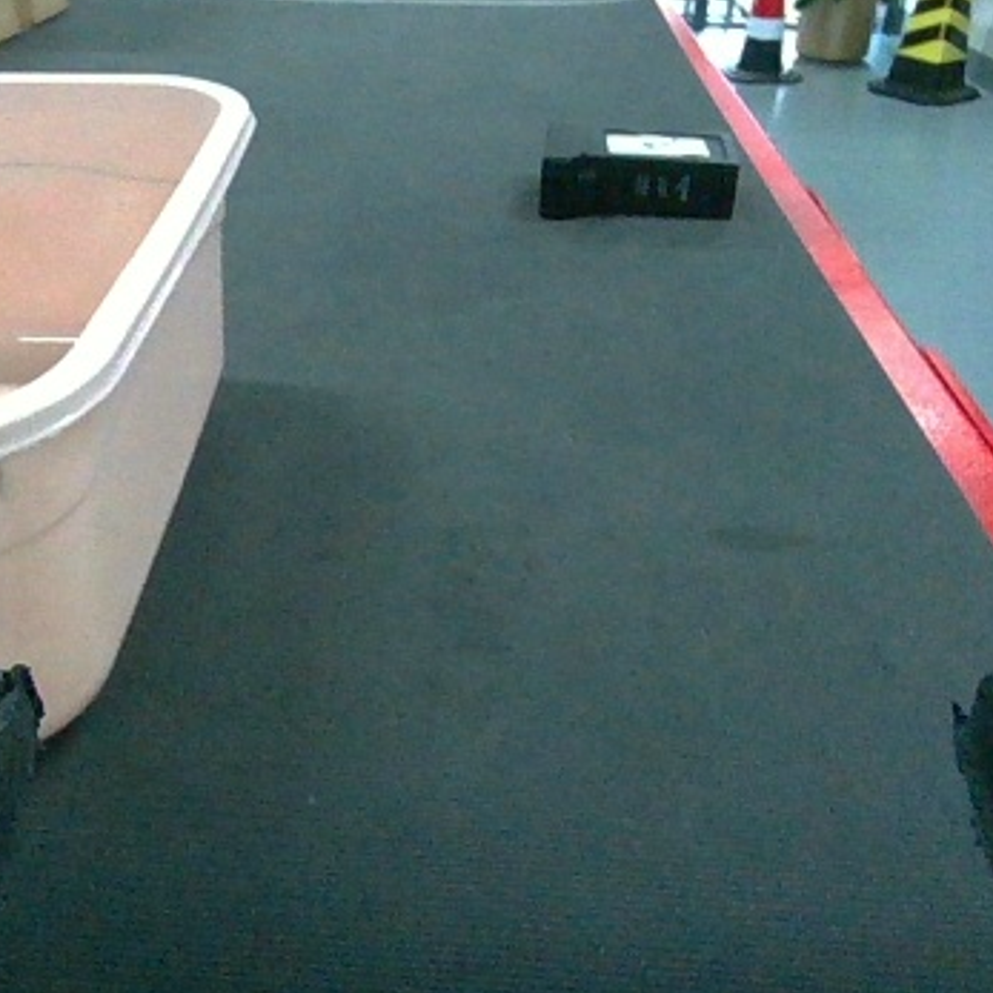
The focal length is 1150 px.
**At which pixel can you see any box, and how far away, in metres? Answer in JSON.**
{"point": [636, 178], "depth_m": 0.814}

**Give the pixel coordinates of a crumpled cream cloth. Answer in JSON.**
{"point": null}

